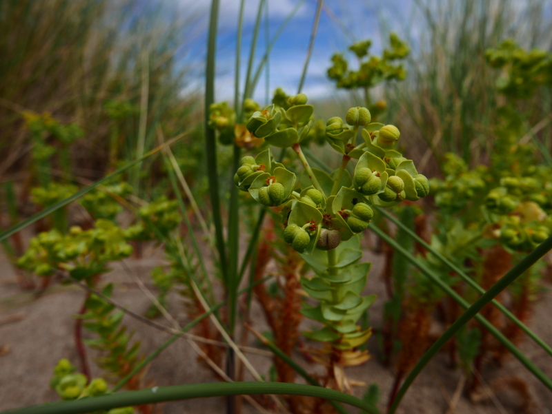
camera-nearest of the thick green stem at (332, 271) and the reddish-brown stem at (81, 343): thick green stem
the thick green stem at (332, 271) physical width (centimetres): 0.4
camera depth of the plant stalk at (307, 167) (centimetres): 16.2
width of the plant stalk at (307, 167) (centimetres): 0.2
